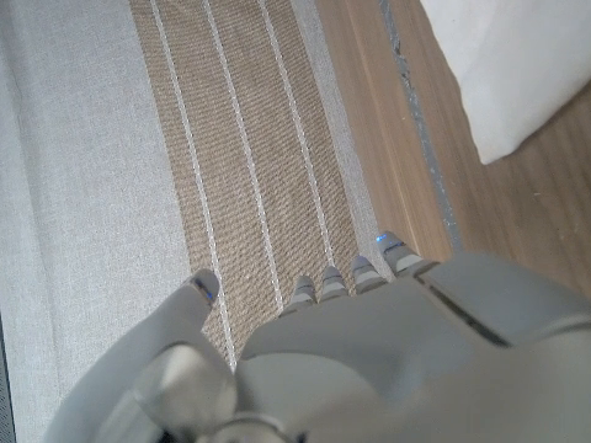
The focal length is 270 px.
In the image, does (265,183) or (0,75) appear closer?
(265,183)

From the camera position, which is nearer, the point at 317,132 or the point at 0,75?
the point at 317,132

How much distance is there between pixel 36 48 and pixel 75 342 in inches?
24.39

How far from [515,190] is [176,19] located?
26.61 inches

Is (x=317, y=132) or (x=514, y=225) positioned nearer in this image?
(x=514, y=225)

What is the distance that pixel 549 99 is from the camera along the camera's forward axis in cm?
12.5

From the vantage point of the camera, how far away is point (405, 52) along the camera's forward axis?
0.246 meters

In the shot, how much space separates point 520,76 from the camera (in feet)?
0.446

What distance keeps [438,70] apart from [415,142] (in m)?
0.072

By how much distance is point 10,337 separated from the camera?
21.48 inches

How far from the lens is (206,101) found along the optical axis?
552 millimetres

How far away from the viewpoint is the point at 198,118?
1.805ft

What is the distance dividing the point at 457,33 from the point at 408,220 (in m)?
0.202

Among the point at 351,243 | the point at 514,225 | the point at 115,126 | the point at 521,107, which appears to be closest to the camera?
the point at 521,107

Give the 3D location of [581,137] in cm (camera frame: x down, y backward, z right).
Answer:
(-3.1, -12.0, 11.5)

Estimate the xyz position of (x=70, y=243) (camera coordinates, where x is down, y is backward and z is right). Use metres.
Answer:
(0.042, -0.551, -0.480)

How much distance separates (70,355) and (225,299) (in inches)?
13.80

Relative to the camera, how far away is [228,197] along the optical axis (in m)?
0.528

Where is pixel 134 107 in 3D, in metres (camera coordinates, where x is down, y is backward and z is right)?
(-0.222, -0.565, -0.343)

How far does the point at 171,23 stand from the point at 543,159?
682mm

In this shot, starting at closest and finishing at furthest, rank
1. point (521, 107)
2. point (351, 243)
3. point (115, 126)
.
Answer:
1. point (521, 107)
2. point (351, 243)
3. point (115, 126)

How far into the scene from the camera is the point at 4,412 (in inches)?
38.09

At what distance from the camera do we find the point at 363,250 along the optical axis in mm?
498
